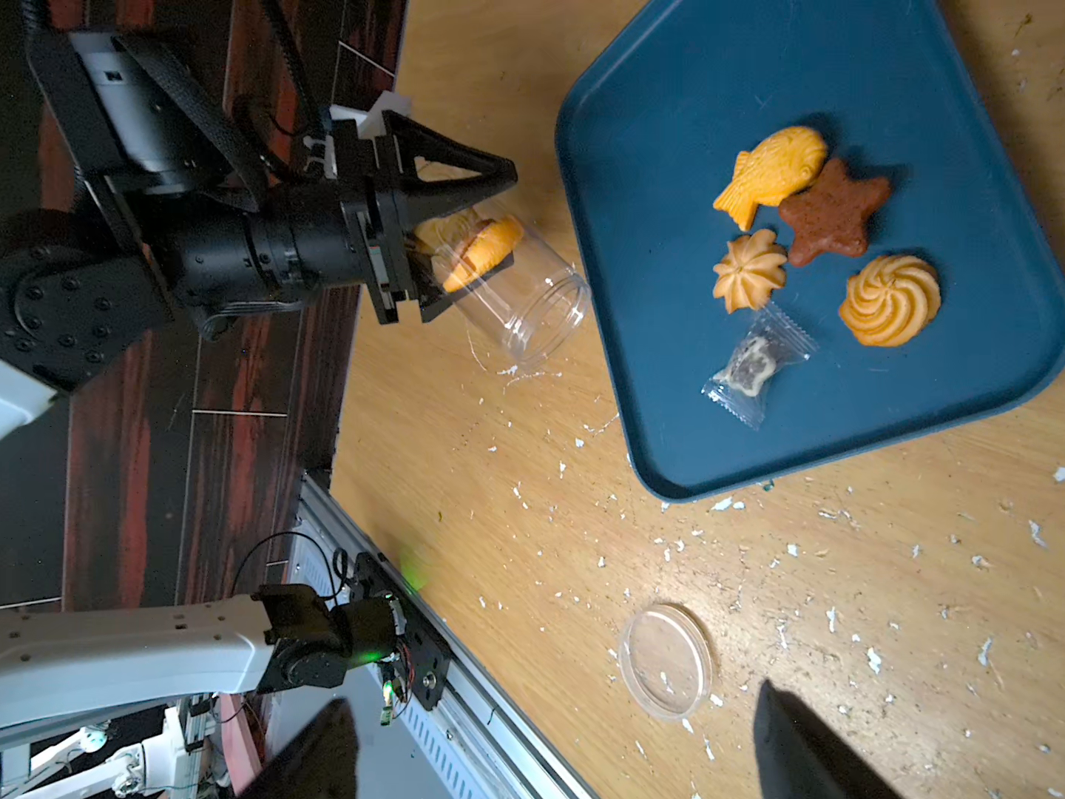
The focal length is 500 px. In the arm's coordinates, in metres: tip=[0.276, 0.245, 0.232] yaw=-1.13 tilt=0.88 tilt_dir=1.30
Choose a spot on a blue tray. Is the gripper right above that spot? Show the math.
Blue tray: pixel (711, 72)
Spot straight below the gripper: (847, 567)
Gap right in the image ≈ -0.065 m
Gap up in the image ≈ 0.281 m
Image right, in the arm's axes = (cos(yaw), sin(yaw)) = (cos(-1.13), sin(-1.13)) = (0.427, -0.904)
Image up, in the arm's axes = (-sin(yaw), cos(yaw)) = (0.904, 0.427)
Move = gap right × image right + gap up × image up = -0.065 × (0.427, -0.904) + 0.281 × (0.904, 0.427) = (0.226, 0.179) m
Goal = tip + move = (0.276, 0.245) + (0.226, 0.179) = (0.502, 0.424) m
Length of the move = √(0.226² + 0.179²) = 0.288 m
Lined up (within 0.02 m)? 0.288 ≥ 0.02, so no
